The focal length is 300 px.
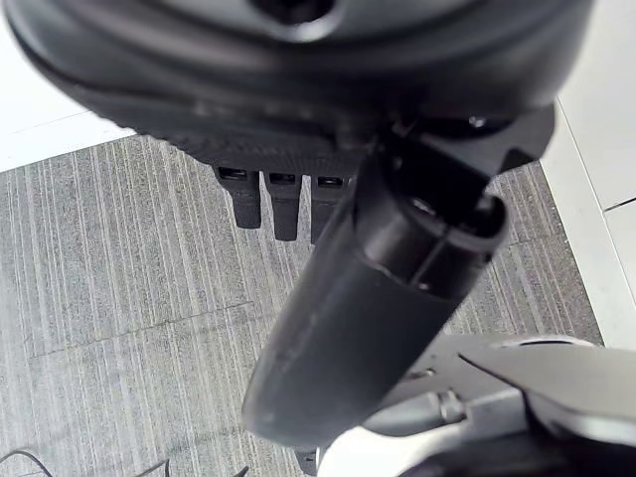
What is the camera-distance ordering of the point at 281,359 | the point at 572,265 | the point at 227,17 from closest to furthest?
the point at 227,17 < the point at 281,359 < the point at 572,265

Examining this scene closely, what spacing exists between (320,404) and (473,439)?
0.035 m

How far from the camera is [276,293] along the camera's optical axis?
642mm

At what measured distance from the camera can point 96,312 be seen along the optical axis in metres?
0.652

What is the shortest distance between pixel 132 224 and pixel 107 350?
27.5 centimetres

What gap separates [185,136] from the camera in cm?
6.0

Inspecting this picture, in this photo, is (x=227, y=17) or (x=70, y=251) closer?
(x=227, y=17)

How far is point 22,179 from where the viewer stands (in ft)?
2.306

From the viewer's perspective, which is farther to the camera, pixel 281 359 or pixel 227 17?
pixel 281 359

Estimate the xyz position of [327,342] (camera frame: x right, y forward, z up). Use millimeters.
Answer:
(-1, 61, -18)

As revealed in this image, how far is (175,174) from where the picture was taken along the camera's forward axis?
69.2cm

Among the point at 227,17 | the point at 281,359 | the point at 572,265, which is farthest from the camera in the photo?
the point at 572,265

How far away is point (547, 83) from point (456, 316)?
1.851 ft

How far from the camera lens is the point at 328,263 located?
0.057 metres

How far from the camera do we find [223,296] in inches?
25.45

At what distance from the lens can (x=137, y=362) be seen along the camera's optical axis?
63.2cm

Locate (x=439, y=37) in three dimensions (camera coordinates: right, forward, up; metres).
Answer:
(0.015, 0.041, 0.029)

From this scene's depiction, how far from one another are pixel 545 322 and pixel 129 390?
820 mm

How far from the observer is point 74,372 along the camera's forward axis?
0.630 m

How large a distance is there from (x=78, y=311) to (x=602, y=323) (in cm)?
105.9

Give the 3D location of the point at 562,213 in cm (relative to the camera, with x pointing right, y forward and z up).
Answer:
(46.1, 59.5, 7.7)

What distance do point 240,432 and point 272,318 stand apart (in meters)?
0.229

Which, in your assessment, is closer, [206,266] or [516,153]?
[516,153]
